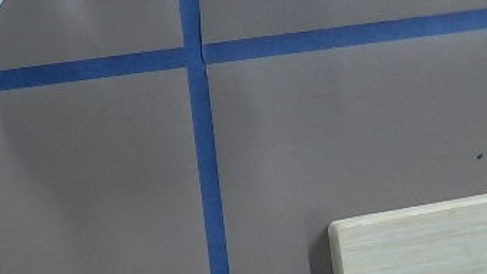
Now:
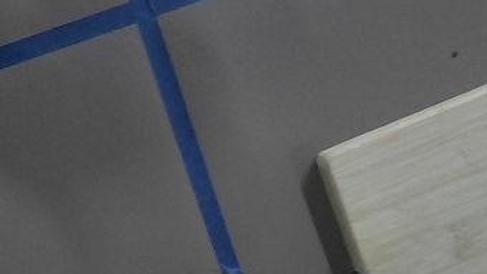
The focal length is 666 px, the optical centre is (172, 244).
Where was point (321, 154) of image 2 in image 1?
[333, 223]
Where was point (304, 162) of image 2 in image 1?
[316, 228]
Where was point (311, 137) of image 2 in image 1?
[328, 205]
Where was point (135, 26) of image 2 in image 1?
[184, 69]
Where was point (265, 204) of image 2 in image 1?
[271, 259]
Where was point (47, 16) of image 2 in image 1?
[106, 44]
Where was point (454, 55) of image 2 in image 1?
[479, 157]
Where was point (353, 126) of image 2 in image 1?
[368, 204]
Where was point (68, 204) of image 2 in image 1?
[86, 219]
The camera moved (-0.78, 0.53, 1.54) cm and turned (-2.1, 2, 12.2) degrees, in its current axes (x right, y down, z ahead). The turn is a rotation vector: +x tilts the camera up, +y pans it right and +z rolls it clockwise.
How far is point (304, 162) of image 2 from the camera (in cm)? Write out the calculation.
Same point in image 1: (316, 228)
Lens distortion: small
Corrected for the turn = (316, 228) rotated by (2.1, -2, -12.2) degrees = (283, 176)
Shift in x = 283 - 304 = -21 px
Pixels from centre = 283 - 172 = 111 px
Depth = (focal length * move right - pixels from centre * move ahead) / shift = (666 * (-0.78) - 111 * 1.54) / (-21) = (-519.48 - 170.94) / (-21) = -690.42 / (-21) = 32.9 cm
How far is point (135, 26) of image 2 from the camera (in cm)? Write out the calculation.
Same point in image 1: (184, 69)
Lens distortion: small
Corrected for the turn = (184, 69) rotated by (2.1, -2, -12.2) degrees = (121, 47)
Shift in y = 47 - 26 = 21 px
Pixels from centre = 47 - 244 = -197 px
Depth = (focal length * move down - pixels from centre * move ahead) / shift = (666 * 0.53 - (-197) * 1.54) / 21 = (352.98 - (-303.38)) / 21 = 656.36 / 21 = 31.3 cm
